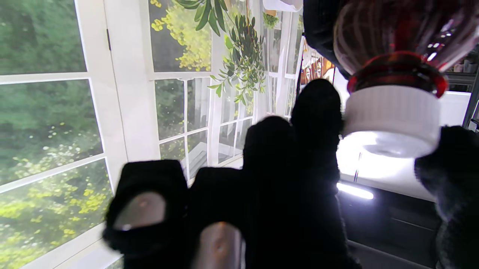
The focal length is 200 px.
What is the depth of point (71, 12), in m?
0.339
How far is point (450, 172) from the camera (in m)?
0.088
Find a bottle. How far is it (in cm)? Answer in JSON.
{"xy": [403, 38], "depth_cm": 9.8}
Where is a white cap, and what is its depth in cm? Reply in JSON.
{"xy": [391, 116], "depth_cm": 9.1}
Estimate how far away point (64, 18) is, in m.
0.334
